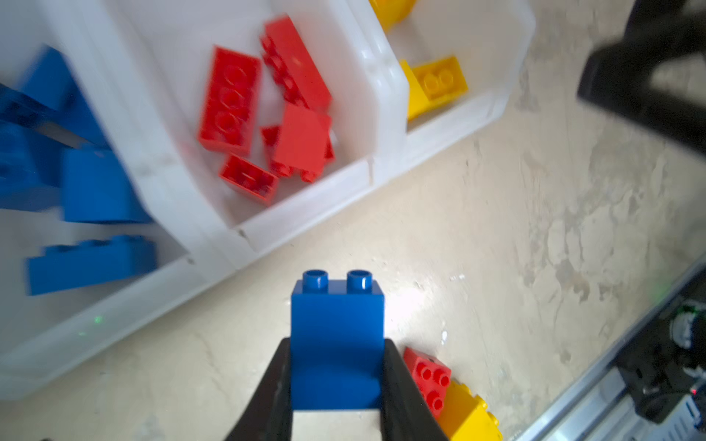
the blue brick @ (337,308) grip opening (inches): 1.2
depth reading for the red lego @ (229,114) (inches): 6.5
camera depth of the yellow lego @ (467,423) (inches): 6.9
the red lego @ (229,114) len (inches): 2.5
